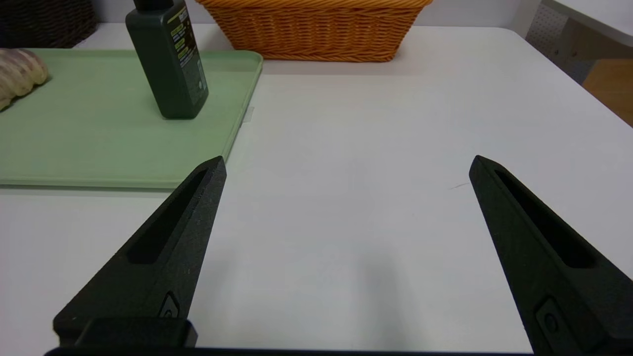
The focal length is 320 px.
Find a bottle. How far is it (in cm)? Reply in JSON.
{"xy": [159, 21], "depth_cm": 26.8}
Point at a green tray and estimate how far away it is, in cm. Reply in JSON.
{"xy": [89, 136], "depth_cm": 31.7}
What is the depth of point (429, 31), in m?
0.543
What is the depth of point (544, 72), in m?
0.427
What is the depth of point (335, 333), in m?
0.181
